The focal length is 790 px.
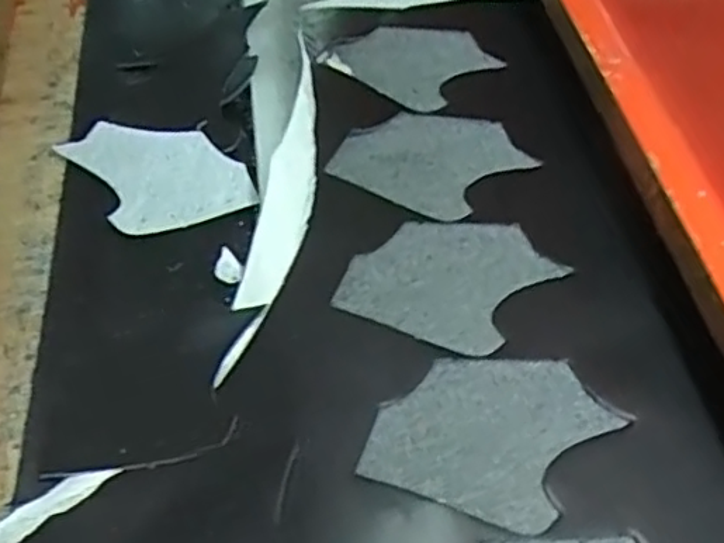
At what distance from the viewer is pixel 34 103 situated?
585 mm

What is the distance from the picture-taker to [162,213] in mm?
554

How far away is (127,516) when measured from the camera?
40.9 cm

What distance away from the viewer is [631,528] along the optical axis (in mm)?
410

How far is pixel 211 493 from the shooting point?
41.6cm

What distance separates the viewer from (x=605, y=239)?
51.5 centimetres

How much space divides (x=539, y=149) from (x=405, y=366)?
21.1 cm

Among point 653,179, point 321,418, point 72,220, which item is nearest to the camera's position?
point 321,418

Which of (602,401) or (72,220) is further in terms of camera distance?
(72,220)

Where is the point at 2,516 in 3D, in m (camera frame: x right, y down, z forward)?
(-0.185, 0.126, 0.406)

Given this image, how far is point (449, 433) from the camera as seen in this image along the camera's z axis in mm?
437

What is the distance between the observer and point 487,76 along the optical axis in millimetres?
628

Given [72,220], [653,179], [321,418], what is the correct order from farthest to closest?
[72,220] → [653,179] → [321,418]

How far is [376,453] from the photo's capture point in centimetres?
42.7

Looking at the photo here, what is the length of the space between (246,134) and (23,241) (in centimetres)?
19.2

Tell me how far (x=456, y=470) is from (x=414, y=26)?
0.397 metres

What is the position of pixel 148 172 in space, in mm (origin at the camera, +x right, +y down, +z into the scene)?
(-155, -72, 572)

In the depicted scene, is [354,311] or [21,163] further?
[21,163]

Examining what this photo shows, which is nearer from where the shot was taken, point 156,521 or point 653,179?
point 156,521

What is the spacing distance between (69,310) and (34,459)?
0.102 m

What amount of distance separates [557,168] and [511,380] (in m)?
0.178

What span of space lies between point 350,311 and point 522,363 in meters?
0.109

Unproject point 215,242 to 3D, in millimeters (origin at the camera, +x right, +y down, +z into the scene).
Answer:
(-102, -20, 548)
